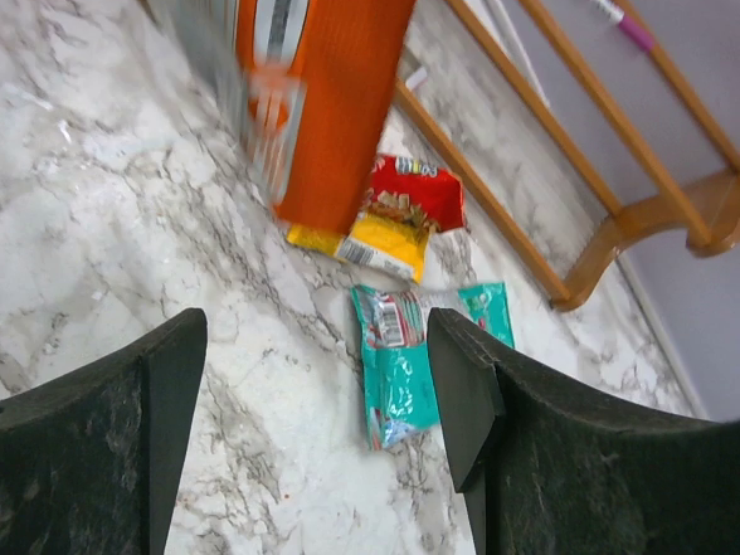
The forward offset of the yellow packet at x=385, y=246 from the gripper's fingertips along the gripper's pointing direction is 20.0 centimetres.
Measured along the approach axis, the fingertips are short of the teal packet at x=400, y=392 by 8.5 centimetres.
Seen from the wrist camera, the yellow packet at x=385, y=246 is offset from the fingertips by 5.0 centimetres to the right.
The teal packet at x=400, y=392 is positioned to the gripper's right.
